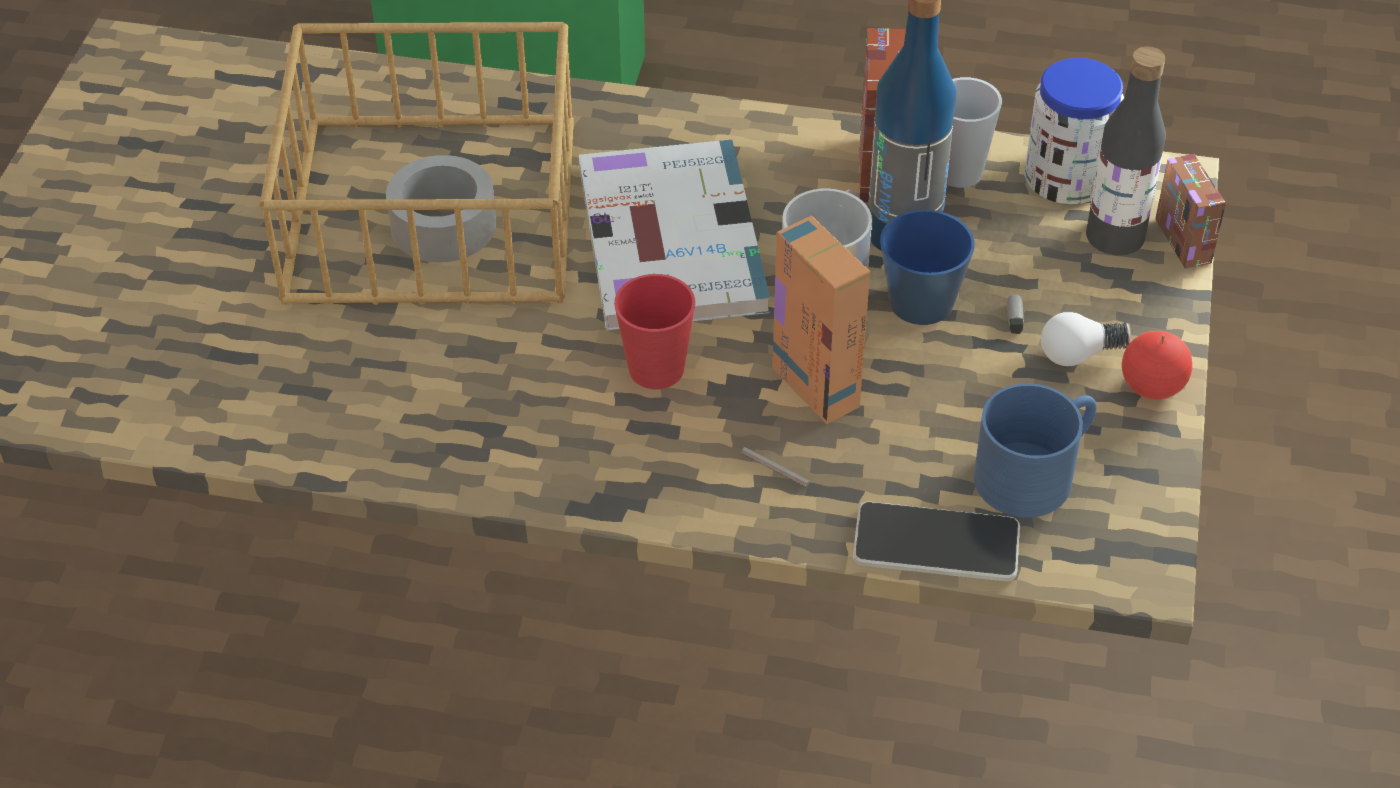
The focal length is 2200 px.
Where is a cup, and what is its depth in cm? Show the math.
Pixel: (972, 130)
Edge pixels: (972, 185), (977, 79)
Apparent size = √((977 - 972)² + (185 - 79)²) = 106 px
Actual size ≈ 10.9 cm
Distance = focal length · actual size / apparent size = 2200 · 10.9 / 106 = 226.2 cm
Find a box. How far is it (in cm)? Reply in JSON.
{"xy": [819, 318], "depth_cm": 198.7}
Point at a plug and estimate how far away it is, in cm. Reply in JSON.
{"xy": [1015, 314], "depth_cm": 214.5}
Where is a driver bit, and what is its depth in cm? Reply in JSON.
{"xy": [775, 467], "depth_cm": 202.7}
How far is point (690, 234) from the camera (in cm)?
221.4
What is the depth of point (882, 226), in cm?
220.4
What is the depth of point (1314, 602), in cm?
291.3
